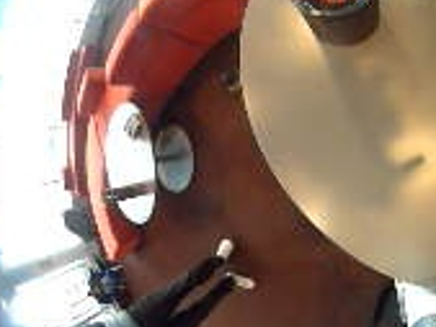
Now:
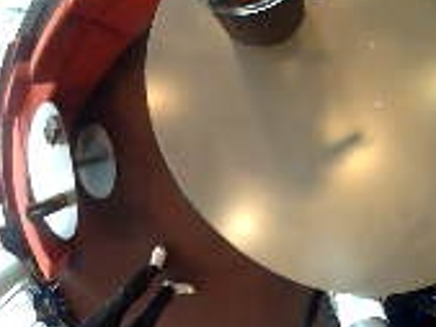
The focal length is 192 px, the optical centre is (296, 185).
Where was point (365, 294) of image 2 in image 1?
[434, 289]
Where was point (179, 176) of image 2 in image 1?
[269, 161]
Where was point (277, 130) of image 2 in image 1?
[361, 120]
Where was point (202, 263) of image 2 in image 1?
[265, 261]
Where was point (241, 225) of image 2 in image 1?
[323, 207]
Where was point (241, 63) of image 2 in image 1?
[328, 61]
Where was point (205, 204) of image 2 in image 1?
[291, 187]
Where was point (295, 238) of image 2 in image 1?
[373, 222]
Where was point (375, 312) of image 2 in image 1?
out of view
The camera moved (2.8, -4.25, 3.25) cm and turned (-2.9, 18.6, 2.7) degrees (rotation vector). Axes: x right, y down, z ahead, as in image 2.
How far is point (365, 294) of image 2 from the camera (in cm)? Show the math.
Same point in image 1: (434, 289)
Lens distortion: too large to triangulate
Depth ~ 33.5 cm
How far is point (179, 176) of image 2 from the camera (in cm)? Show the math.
Same point in image 1: (269, 161)
Lens distortion: too large to triangulate
Depth ~ 28.3 cm
